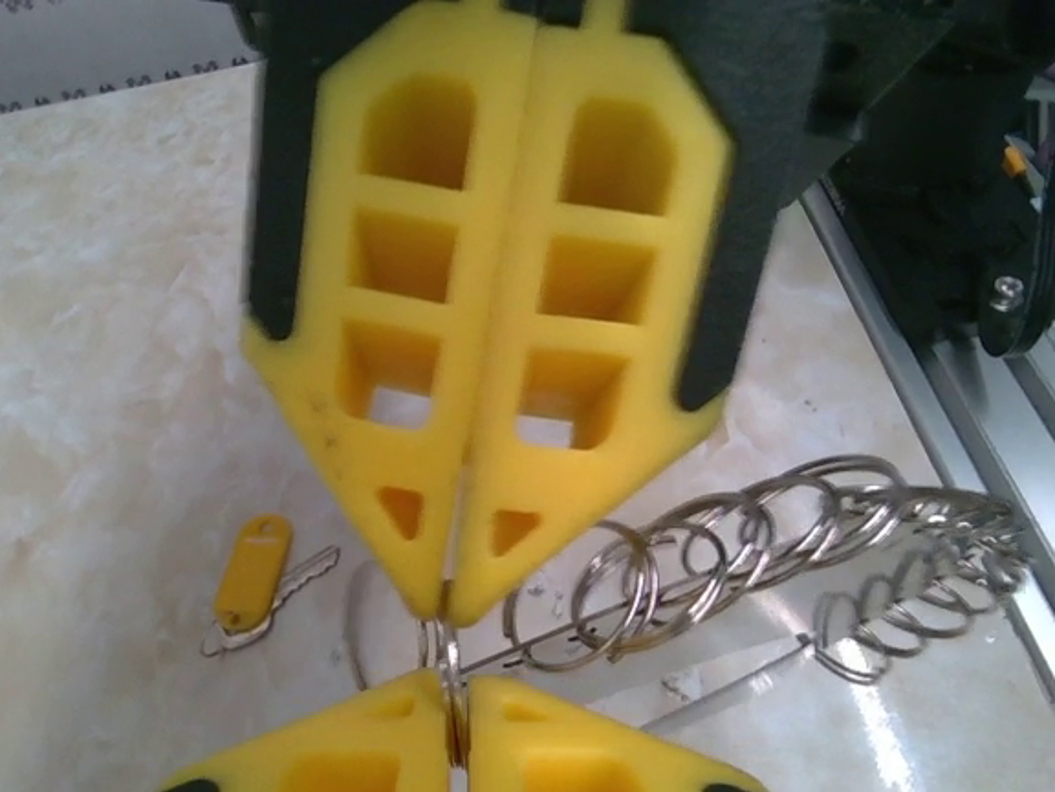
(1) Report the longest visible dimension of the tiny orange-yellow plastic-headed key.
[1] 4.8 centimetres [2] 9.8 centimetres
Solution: 1
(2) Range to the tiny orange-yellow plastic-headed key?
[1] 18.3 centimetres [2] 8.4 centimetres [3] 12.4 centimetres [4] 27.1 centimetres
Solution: 4
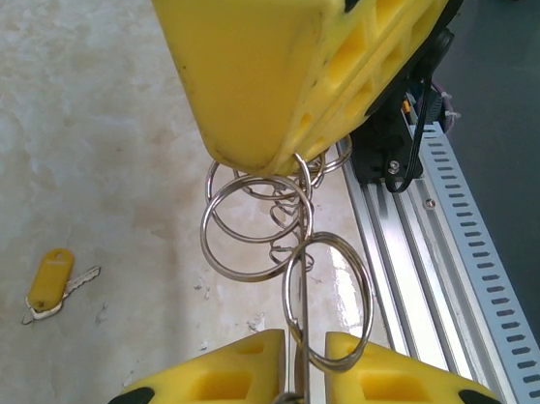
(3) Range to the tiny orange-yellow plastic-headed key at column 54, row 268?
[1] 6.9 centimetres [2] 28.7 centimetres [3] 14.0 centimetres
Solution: 2
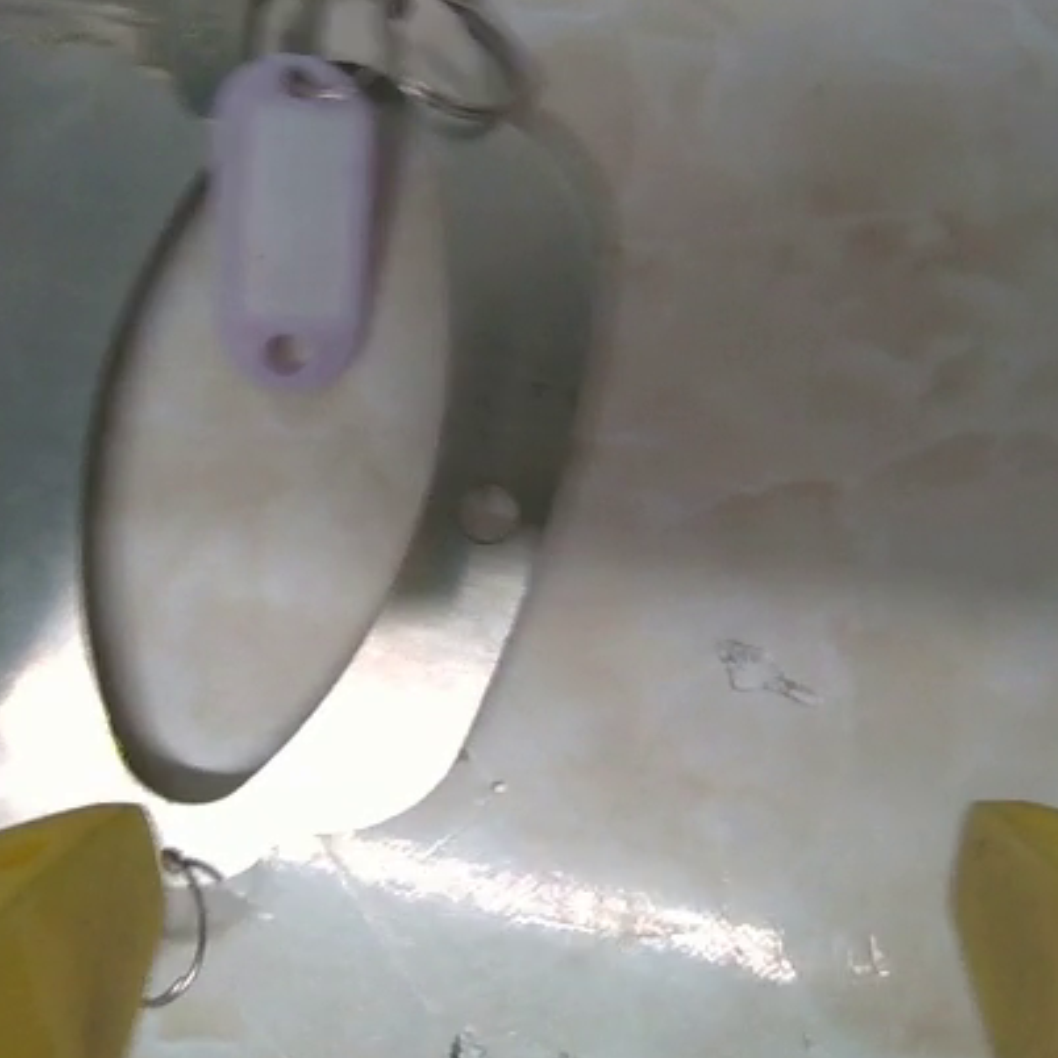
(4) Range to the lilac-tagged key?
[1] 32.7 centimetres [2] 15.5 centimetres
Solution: 2
